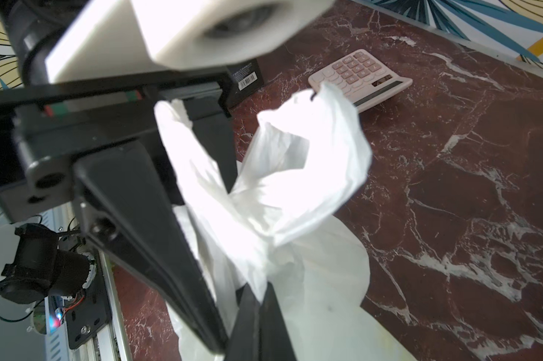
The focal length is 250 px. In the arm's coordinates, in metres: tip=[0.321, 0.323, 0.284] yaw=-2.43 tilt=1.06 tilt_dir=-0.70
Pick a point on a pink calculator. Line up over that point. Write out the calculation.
Pink calculator: at (362, 77)
Spot straight below the gripper: (315, 317)
Error right in the picture: about 0.122 m
Error up in the picture: about 0.334 m
Picture right, in the arm's axes = (cos(yaw), sin(yaw)) = (cos(-2.43), sin(-2.43)) = (-0.757, -0.653)
Picture up, in the arm's axes = (-sin(yaw), cos(yaw)) = (0.653, -0.757)
Move = error right * picture right + error up * picture up = 0.122 * (-0.757, -0.653) + 0.334 * (0.653, -0.757) = (0.126, -0.333) m
Goal = tip + move = (0.321, 0.323) + (0.126, -0.333) = (0.447, -0.010) m
Length of the move = sqrt(0.126^2 + (-0.333)^2) = 0.356 m
Already lined up (within 0.02 m)? 0.356 >= 0.02, so no
